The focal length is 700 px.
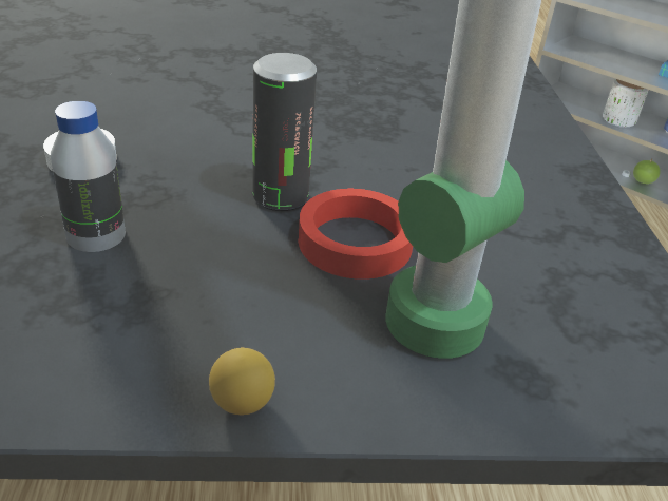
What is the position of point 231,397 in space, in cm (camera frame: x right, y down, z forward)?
(-6.3, 9.1, 43.4)

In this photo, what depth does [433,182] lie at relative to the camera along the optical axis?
442 millimetres

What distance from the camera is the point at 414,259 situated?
60.5cm

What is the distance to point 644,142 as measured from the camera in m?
1.83

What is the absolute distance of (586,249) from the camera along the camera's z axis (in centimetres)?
63.7

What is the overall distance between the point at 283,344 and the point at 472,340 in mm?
136

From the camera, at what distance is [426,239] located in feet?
1.53

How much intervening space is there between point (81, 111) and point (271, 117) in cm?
15.2

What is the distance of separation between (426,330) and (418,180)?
0.365 feet

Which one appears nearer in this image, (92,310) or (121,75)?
(92,310)

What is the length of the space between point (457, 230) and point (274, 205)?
0.24 m

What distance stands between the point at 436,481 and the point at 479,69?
0.26 m

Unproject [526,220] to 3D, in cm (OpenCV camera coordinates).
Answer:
(18.0, -2.8, 66.6)

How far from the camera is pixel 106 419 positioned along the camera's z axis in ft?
1.47

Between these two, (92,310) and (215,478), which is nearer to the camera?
(215,478)

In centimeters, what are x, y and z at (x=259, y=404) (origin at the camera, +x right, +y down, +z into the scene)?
(-4.7, 9.7, 44.2)

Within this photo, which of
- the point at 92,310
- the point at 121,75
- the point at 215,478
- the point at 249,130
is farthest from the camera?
the point at 121,75

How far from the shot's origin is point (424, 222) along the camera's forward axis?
1.511 ft

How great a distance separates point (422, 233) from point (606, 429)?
0.18 m

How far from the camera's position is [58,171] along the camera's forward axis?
0.54 metres

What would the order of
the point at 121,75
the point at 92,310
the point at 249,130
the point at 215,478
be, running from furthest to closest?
the point at 121,75, the point at 249,130, the point at 92,310, the point at 215,478

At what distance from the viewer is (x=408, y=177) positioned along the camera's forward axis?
2.337ft
